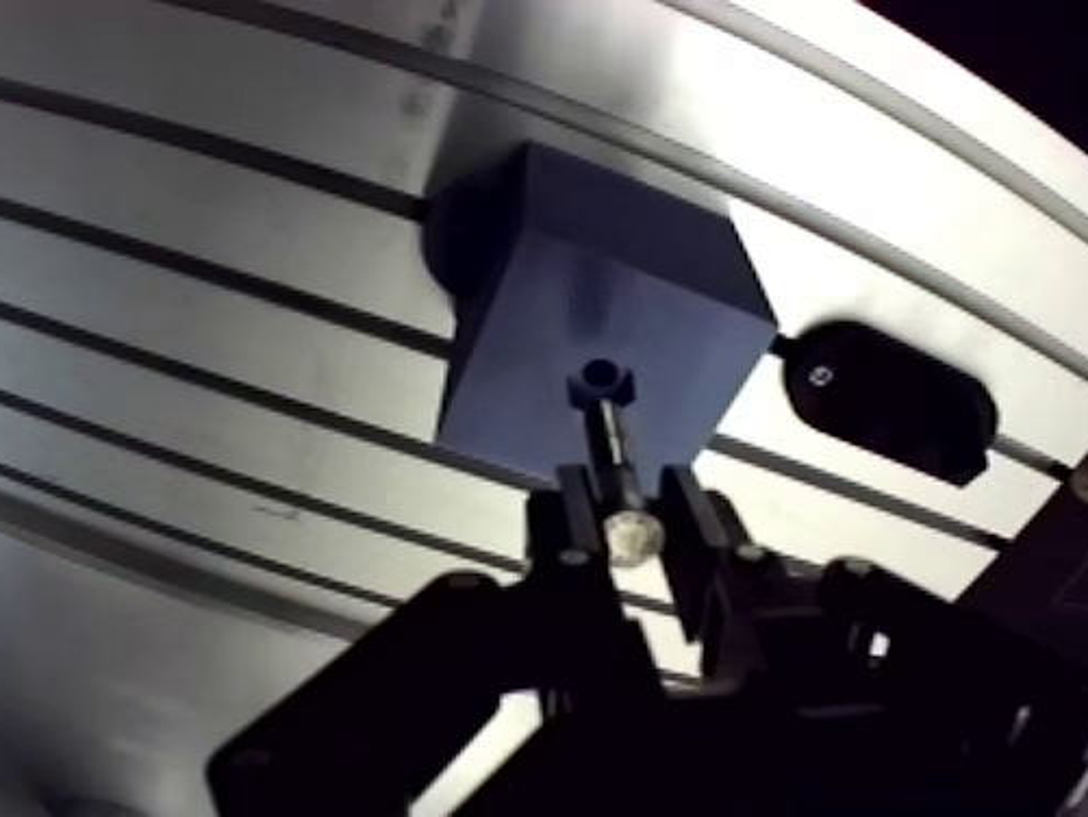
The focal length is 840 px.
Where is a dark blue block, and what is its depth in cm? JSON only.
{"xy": [591, 270], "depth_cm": 20.8}
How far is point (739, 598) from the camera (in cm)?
12.5
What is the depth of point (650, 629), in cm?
39.9
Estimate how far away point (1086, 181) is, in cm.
23.9
